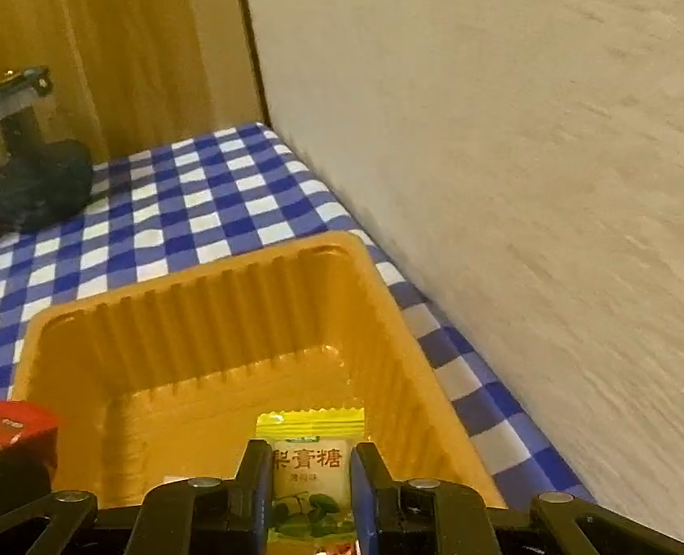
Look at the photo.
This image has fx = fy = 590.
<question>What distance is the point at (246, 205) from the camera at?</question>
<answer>560 mm.</answer>
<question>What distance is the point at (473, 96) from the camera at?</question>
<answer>279 mm.</answer>
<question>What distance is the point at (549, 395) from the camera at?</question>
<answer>290 mm.</answer>
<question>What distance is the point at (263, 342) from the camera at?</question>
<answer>374 mm.</answer>
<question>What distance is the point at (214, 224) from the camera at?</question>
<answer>537 mm.</answer>
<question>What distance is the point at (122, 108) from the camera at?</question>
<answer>672 mm.</answer>
